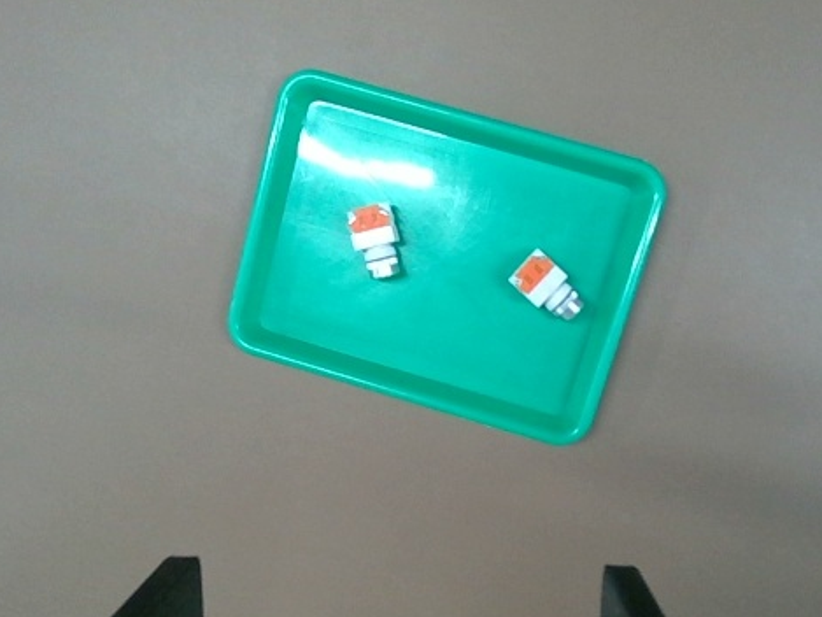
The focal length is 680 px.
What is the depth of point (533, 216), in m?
0.60
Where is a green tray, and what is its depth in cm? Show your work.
Position in the image: (481, 190)
Endpoints: (254, 202), (628, 311)
Apparent span = √((628 − 254)² + (311 − 202)²) = 390 px
True span ≈ 33.8 cm
Distance from the camera = focal length × true span ÷ apparent span = 680 × 33.8 ÷ 390 = 58.9 cm
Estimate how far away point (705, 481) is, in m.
0.62
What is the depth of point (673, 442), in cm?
61.8
